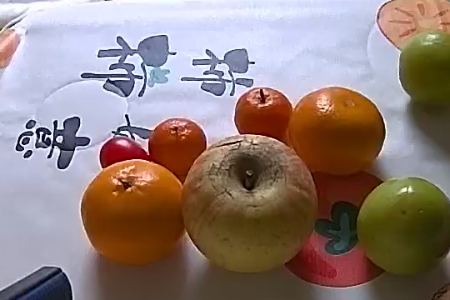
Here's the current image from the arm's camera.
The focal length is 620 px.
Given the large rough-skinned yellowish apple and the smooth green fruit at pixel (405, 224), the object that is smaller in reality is the smooth green fruit.
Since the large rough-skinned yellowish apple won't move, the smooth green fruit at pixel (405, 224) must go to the left in the image to meet it.
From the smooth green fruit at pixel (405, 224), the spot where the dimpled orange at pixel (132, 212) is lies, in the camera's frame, 143 mm left, 5 mm up and 9 mm forward.
